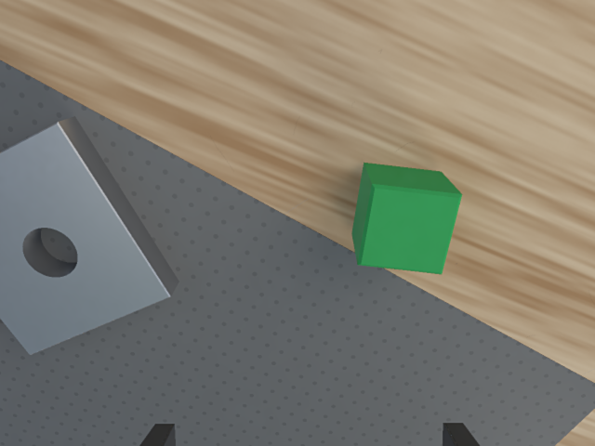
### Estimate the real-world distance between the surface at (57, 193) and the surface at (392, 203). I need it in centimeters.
Approx. 13.9 centimetres.

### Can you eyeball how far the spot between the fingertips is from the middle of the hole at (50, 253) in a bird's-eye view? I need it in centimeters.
Approx. 12.1 centimetres.

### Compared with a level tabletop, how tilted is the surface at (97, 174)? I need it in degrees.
Approx. 89°.

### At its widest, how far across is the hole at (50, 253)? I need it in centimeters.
Approx. 2.5 centimetres.

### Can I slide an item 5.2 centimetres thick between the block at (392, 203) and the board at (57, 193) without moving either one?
Yep.

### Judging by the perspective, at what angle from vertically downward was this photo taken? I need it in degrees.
Approx. 22°.

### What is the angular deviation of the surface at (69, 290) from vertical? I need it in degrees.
Approx. 90°.

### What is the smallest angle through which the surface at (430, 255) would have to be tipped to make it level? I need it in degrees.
Approx. 0°.

